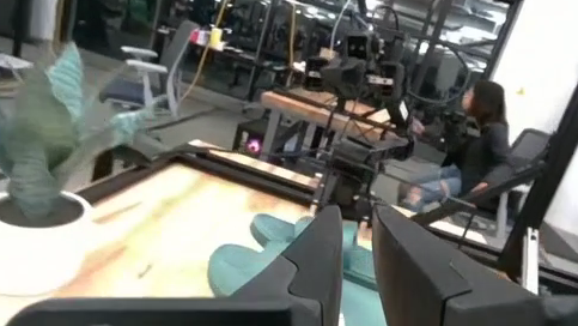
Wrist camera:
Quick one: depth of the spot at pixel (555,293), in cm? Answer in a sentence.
The camera is separated from the spot at pixel (555,293) by 74.3 centimetres.
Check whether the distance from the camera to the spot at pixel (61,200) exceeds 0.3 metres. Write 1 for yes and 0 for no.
1
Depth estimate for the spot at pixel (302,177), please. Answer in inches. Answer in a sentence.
The spot at pixel (302,177) appears at a camera distance of 38.1 inches.
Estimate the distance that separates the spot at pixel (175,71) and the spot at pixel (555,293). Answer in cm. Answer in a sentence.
The real-world distance between the spot at pixel (175,71) and the spot at pixel (555,293) is approximately 257.7 centimetres.
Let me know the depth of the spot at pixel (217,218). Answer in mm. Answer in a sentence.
In this image, the depth of the spot at pixel (217,218) is roughly 662 millimetres.
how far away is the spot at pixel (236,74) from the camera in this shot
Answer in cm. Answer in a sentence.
The distance between the lens and the spot at pixel (236,74) is 516.9 centimetres.
